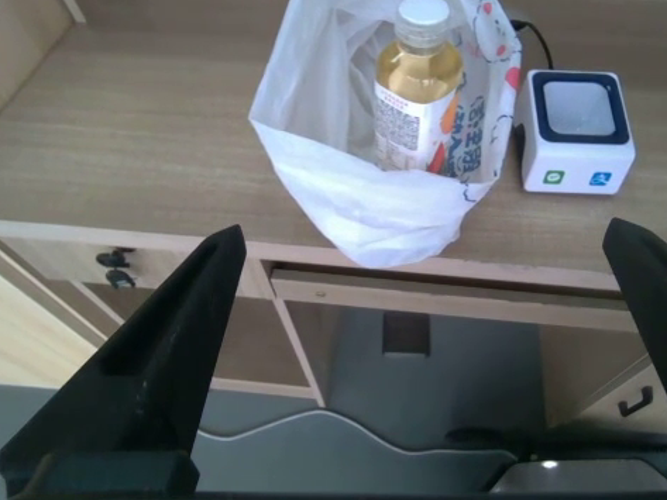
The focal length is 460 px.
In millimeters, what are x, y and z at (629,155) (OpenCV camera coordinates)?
(269, -86, 396)

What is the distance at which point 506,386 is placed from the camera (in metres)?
1.010

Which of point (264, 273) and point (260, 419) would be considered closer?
point (264, 273)

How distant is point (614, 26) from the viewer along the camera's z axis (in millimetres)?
600

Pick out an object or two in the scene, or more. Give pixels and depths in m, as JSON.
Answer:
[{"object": "bag", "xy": [367, 193], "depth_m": 0.360}]

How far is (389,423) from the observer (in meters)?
0.992

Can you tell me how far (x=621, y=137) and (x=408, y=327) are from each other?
29.87 inches

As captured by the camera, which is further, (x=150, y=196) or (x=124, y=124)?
(x=124, y=124)

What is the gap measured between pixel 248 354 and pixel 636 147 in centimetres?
79.1

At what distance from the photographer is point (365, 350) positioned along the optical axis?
1.085 m

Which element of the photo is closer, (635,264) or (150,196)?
(635,264)

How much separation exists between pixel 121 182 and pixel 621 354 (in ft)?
2.304

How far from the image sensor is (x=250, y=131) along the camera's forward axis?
51.0 cm

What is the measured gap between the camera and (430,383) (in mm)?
1029

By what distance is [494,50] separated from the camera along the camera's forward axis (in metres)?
0.431

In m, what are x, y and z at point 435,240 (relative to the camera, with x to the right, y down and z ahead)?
(0.086, -0.008, 0.383)

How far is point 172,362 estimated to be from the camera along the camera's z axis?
0.090 metres

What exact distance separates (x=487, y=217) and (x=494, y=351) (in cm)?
72.4
